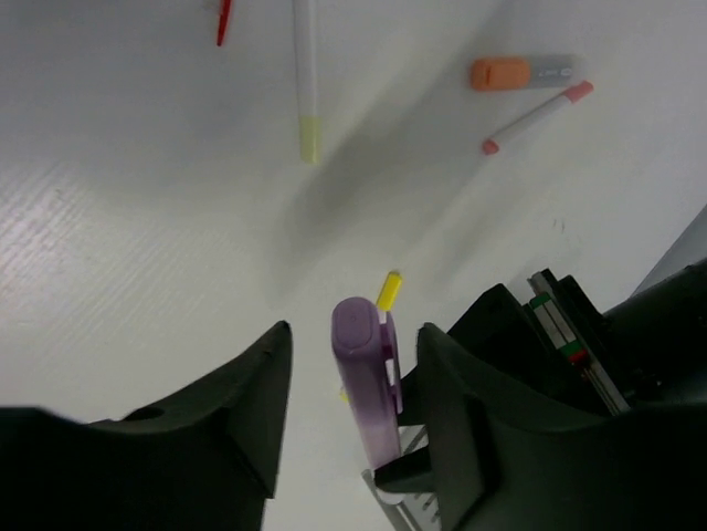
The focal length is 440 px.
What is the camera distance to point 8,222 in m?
0.223

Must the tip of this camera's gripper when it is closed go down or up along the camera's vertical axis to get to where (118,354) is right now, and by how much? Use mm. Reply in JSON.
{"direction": "down", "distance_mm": 32}

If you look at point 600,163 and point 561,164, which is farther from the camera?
point 600,163

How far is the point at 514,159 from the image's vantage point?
0.382m

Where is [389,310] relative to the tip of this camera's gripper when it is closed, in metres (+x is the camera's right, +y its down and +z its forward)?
(0.027, 0.013, 0.228)

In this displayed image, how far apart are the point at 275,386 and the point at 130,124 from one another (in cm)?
18.8

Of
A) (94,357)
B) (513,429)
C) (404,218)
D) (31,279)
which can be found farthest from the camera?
(404,218)

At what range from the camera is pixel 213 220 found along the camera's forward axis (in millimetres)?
275

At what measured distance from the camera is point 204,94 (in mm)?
244

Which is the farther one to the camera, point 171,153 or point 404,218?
point 404,218

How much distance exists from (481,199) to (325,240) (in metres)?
0.150

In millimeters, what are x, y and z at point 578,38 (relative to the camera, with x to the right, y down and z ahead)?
(183, -196, 362)

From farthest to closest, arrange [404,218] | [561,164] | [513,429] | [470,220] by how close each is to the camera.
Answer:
[561,164] > [470,220] > [404,218] > [513,429]

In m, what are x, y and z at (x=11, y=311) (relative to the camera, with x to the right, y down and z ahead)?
(-0.195, 0.023, 0.239)

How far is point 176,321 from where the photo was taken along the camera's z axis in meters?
0.289

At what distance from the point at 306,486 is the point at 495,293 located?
331mm

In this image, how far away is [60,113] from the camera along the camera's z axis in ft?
0.708

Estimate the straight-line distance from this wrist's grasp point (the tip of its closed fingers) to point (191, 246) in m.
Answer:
0.168

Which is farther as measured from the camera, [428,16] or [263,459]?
[428,16]

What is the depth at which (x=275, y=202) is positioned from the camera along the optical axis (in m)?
0.291

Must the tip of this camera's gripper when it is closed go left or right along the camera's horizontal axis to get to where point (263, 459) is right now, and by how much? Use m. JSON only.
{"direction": "left", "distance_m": 0.020}

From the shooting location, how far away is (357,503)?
47.0 cm

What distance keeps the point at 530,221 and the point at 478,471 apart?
0.390 meters

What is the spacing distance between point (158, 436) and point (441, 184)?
0.326m

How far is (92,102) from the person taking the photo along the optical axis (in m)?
0.220

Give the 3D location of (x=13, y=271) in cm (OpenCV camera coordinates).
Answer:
(-18.8, 0.0, 23.2)

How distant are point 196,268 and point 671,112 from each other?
515 mm
